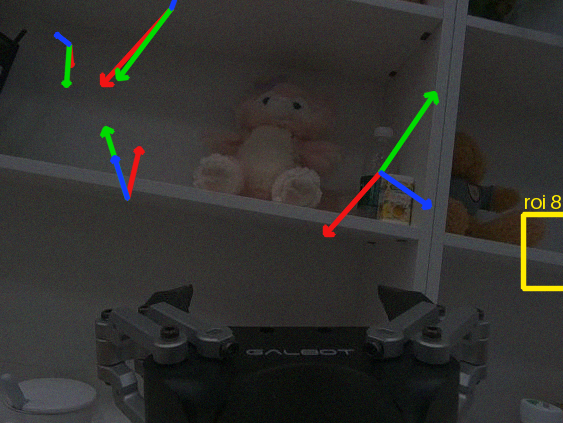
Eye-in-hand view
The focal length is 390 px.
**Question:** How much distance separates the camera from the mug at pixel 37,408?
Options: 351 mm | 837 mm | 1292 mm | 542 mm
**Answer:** 351 mm

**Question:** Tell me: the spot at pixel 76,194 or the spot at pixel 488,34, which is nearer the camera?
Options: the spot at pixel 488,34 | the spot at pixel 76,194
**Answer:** the spot at pixel 488,34

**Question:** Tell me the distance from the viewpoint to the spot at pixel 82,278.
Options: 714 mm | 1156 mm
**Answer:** 714 mm

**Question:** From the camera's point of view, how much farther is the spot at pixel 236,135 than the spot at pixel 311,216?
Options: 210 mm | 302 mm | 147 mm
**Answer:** 147 mm

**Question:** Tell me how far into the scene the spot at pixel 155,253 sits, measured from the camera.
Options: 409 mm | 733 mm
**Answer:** 733 mm

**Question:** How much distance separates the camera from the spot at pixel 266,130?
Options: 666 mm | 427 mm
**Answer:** 666 mm

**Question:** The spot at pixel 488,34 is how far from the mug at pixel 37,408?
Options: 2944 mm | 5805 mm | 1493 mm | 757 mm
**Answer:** 757 mm

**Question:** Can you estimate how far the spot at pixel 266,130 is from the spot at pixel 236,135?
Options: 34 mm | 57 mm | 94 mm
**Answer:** 57 mm

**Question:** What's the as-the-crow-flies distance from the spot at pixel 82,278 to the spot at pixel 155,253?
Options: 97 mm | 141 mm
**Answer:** 141 mm

